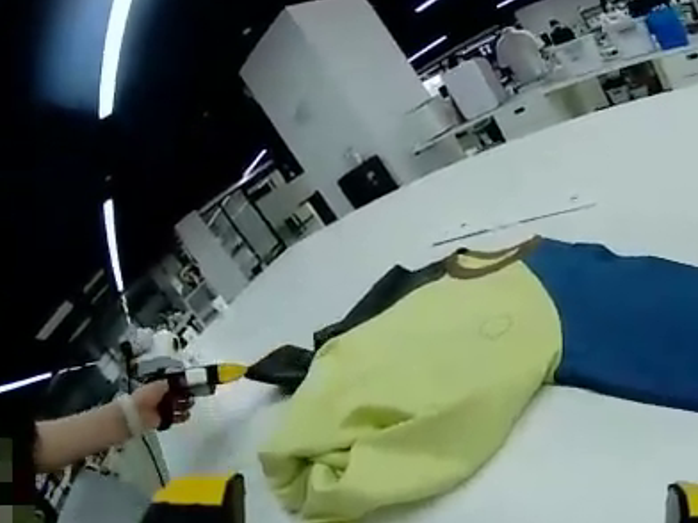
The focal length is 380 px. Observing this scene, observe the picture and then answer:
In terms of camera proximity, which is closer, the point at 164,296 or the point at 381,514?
the point at 381,514

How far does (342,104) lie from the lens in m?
2.893

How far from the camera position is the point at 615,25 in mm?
1457

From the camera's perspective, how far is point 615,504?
0.391 feet

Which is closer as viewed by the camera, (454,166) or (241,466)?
(241,466)

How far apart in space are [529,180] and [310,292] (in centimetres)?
55.0

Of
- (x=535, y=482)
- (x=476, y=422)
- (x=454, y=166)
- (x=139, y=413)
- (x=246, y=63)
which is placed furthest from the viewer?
(x=246, y=63)

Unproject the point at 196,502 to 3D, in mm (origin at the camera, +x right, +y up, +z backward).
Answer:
(-48, -63, -83)

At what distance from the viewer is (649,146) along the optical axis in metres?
0.424

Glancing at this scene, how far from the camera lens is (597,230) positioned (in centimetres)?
33.7

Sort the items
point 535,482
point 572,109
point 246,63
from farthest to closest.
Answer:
point 246,63 → point 572,109 → point 535,482

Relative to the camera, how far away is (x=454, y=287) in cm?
42.5

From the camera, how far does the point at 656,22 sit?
1.260 meters

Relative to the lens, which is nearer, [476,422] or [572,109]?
[476,422]

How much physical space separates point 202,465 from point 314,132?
309.2 centimetres

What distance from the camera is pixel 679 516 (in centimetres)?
4.7

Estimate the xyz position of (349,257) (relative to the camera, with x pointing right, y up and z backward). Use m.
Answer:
(0.002, 0.011, -0.947)

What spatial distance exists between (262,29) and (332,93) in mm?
1098

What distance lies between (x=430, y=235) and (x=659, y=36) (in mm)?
2062

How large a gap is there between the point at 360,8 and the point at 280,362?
3638 mm

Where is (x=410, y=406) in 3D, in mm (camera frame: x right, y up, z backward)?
(46, -115, -278)

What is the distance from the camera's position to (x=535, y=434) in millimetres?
194

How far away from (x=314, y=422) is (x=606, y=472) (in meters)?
0.246
